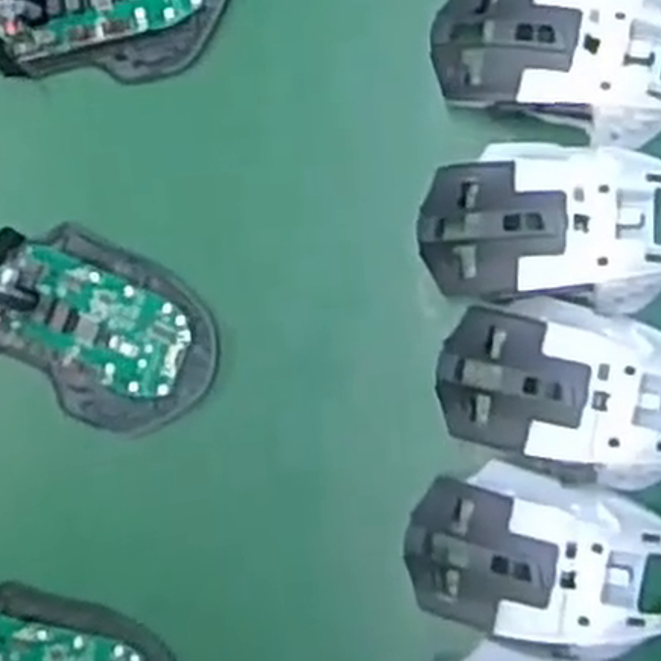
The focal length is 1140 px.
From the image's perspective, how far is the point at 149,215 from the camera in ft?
1.678

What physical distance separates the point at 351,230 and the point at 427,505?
0.402 feet

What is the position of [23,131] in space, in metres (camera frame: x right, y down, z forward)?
(-0.138, -0.090, 0.526)

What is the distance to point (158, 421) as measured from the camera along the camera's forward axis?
505 mm

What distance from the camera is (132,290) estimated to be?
50.8cm

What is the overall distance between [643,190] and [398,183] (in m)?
0.105

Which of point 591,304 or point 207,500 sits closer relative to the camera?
point 591,304

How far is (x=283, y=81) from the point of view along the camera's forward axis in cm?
50.5

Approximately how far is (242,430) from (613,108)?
20.8 centimetres

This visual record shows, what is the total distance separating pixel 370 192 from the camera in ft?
1.615

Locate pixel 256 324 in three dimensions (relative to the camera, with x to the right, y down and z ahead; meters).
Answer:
(-0.032, -0.003, 0.500)

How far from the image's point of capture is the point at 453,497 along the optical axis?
0.458 m

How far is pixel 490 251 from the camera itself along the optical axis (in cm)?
44.8

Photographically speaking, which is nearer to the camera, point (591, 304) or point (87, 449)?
point (591, 304)

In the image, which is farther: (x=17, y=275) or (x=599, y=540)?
(x=17, y=275)

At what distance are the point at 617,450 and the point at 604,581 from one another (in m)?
0.050

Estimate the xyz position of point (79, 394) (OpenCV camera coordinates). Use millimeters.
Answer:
(-110, 28, 510)

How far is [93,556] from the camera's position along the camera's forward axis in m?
0.506

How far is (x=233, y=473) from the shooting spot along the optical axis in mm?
500

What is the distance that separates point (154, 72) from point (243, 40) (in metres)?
0.043

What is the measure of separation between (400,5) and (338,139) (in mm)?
63
